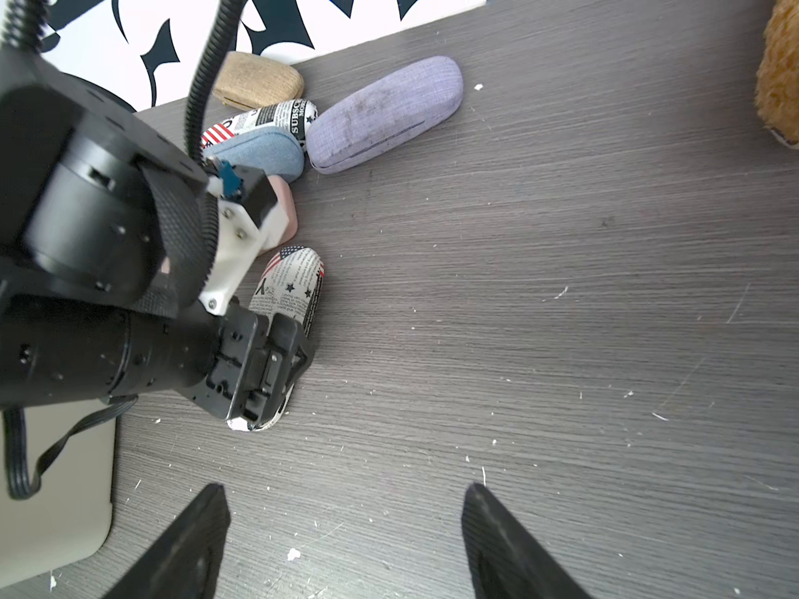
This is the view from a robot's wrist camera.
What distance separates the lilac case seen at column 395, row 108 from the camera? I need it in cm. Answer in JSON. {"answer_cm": 31.4}
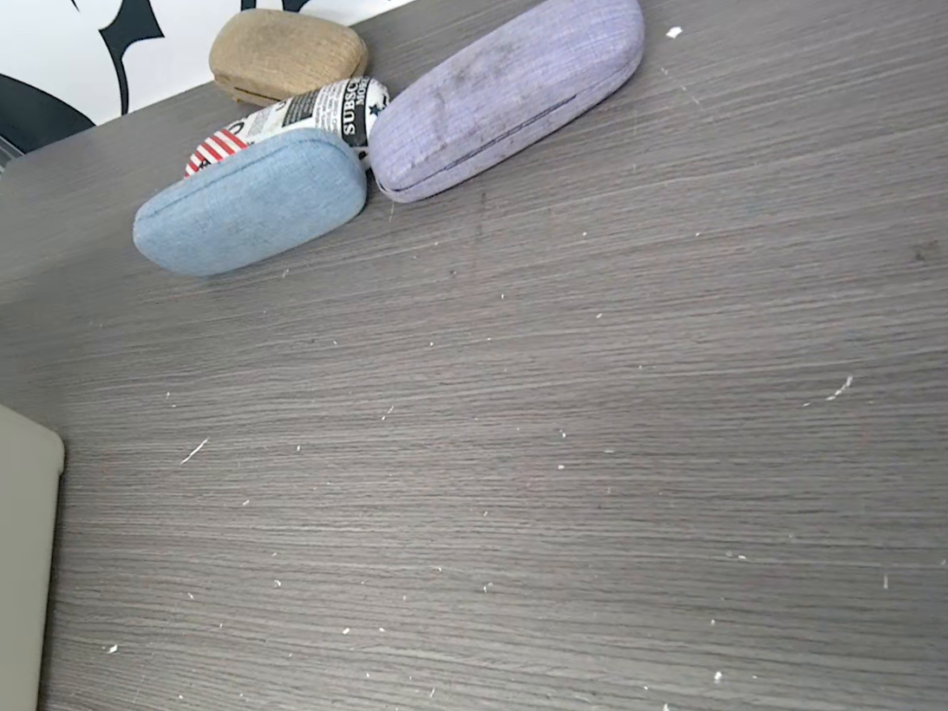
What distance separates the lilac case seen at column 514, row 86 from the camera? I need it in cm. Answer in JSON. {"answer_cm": 30.3}
